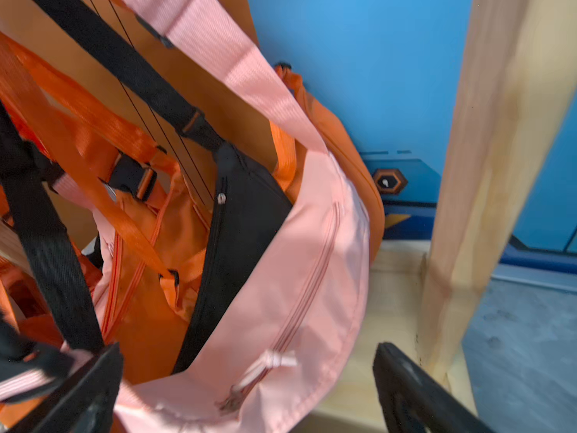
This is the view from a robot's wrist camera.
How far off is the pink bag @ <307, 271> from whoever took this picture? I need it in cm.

23.4 cm

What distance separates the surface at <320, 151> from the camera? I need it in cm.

24.0 cm

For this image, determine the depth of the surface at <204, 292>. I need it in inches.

11.7 in

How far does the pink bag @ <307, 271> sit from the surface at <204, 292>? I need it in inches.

5.3 in

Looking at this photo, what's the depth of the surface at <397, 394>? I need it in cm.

9.0 cm

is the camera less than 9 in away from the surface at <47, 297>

yes

